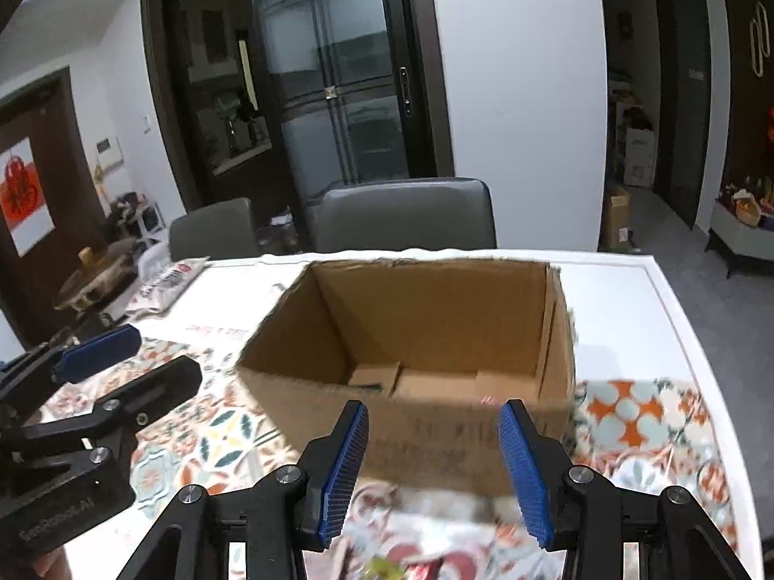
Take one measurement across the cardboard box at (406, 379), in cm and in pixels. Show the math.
Physical size ≈ 19.4 cm
Edge pixels: (406, 260), (406, 483)
Apparent size = 483 - 260 = 223 px
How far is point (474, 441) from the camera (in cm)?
20.1
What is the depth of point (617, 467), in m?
0.271
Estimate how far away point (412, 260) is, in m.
0.303
